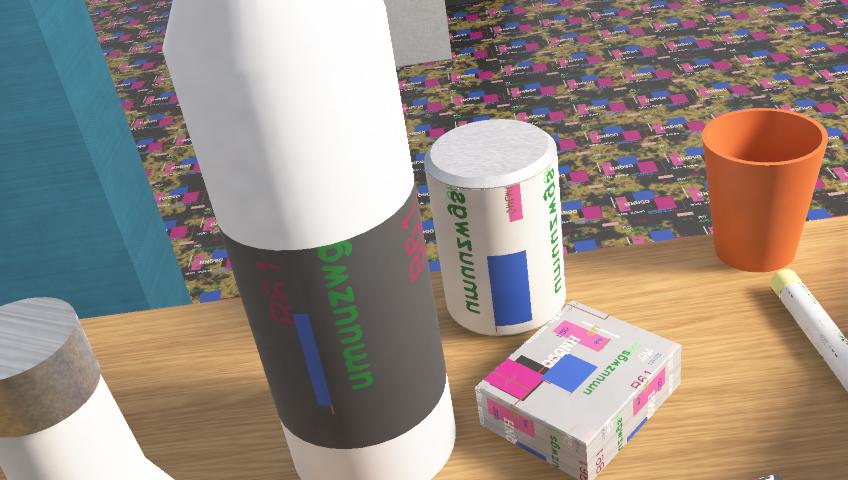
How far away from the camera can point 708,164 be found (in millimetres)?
534

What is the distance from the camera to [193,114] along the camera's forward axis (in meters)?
0.34

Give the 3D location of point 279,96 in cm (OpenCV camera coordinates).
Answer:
(-5.2, -5.1, 32.5)

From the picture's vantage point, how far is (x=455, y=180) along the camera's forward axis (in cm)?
48.2

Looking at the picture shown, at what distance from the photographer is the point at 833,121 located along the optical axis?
213.0 centimetres

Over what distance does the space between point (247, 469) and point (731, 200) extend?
0.31 meters

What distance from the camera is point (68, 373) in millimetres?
207

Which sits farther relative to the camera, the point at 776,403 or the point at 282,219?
the point at 776,403

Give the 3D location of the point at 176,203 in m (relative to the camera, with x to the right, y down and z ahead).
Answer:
(-0.612, -0.090, 2.242)

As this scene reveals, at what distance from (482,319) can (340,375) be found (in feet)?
0.49

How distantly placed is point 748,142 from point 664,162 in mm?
1565

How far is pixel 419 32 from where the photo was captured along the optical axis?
268.6 cm

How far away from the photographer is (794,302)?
50.8 centimetres

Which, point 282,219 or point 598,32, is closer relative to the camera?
point 282,219

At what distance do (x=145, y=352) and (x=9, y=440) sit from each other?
37.4 cm

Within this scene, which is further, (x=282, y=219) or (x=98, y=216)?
(x=98, y=216)

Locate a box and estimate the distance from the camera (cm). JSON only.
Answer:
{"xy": [579, 389], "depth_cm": 45.3}

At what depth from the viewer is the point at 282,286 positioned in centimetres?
37.5
